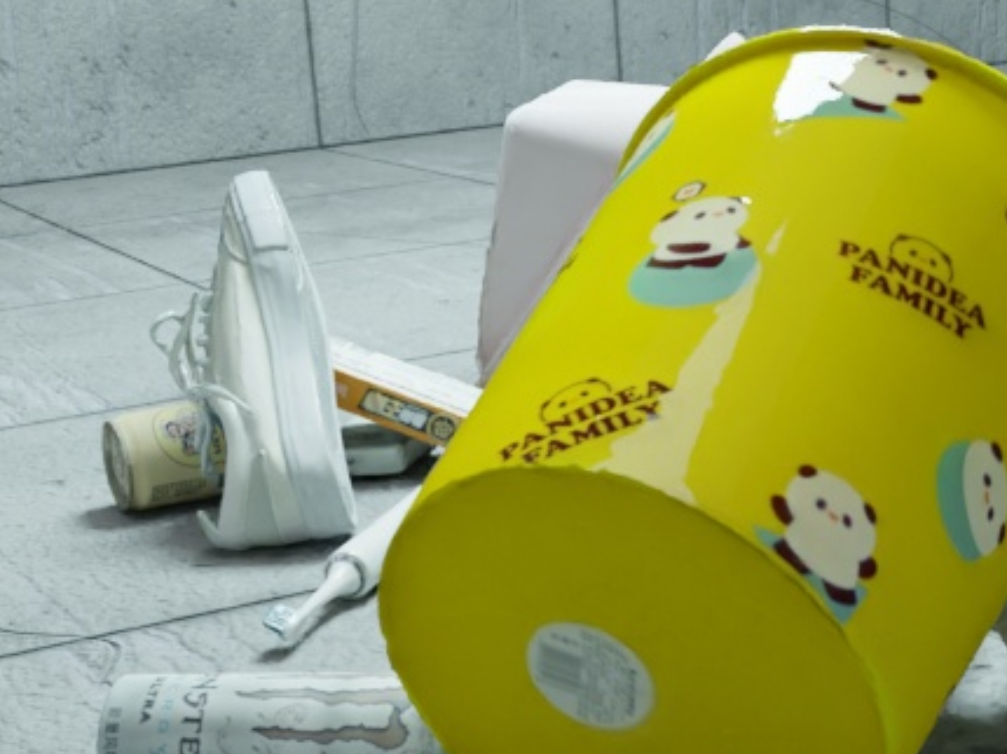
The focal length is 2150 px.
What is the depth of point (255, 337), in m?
1.183
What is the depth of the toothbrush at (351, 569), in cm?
110.4
